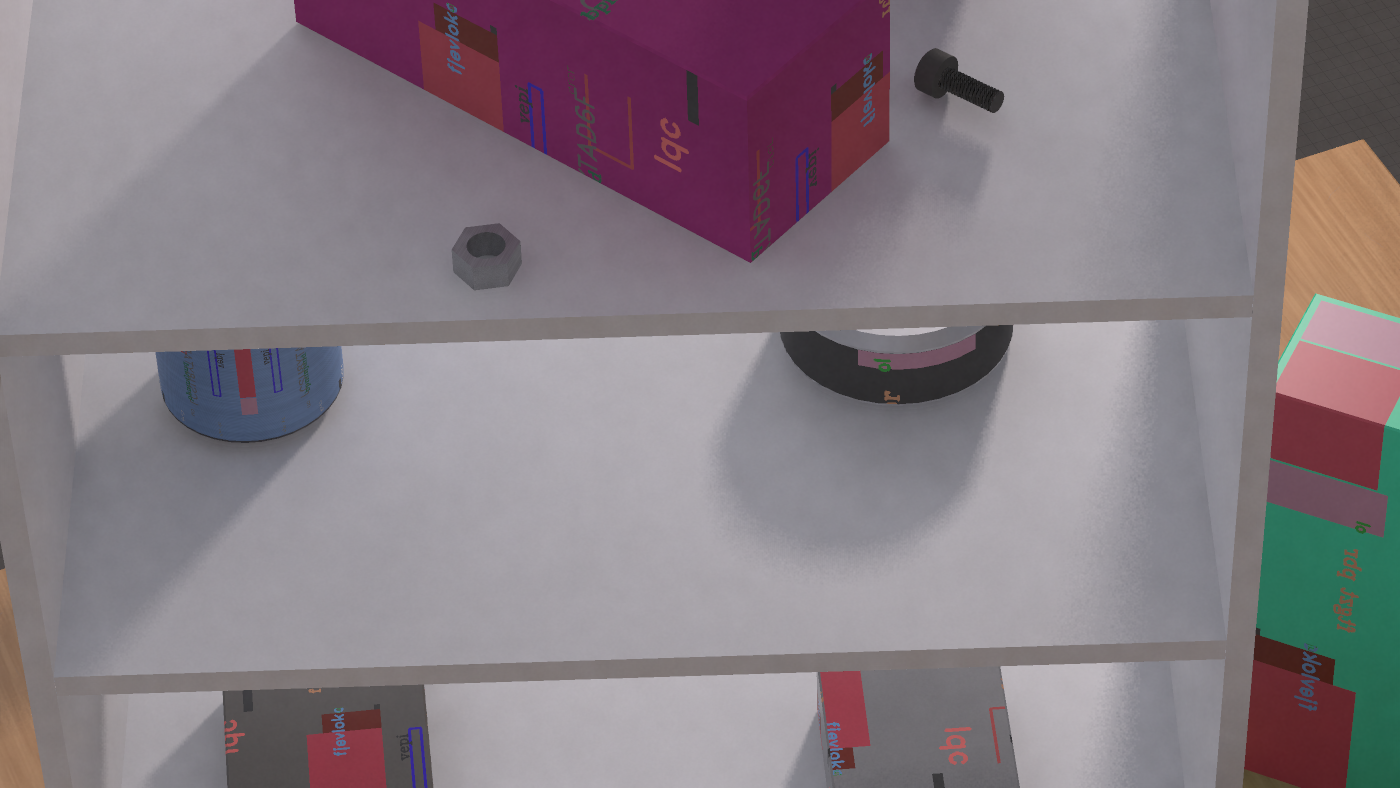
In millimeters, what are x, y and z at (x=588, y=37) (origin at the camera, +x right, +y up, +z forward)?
(-35, 113, 1547)

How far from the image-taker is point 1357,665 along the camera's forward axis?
1985mm

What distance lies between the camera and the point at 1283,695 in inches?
79.40

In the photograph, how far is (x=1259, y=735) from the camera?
2040mm

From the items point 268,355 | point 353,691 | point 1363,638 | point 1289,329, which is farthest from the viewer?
point 1289,329

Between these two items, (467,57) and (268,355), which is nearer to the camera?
(467,57)

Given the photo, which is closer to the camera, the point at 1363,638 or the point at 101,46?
the point at 101,46

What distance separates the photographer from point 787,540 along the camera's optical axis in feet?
5.58

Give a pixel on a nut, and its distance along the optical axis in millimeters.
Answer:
(485,245), 1565 millimeters

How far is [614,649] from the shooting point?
1.67 meters

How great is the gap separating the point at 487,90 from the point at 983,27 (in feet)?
0.56

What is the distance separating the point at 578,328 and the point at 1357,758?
591 millimetres

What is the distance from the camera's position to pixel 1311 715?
6.619ft

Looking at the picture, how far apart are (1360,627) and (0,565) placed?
124.9 centimetres

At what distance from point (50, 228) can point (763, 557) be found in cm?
28.1

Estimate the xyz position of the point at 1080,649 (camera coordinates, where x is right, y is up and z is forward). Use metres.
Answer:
(0.130, -0.087, 1.663)

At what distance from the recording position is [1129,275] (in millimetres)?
1554

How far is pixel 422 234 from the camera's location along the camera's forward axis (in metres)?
1.58
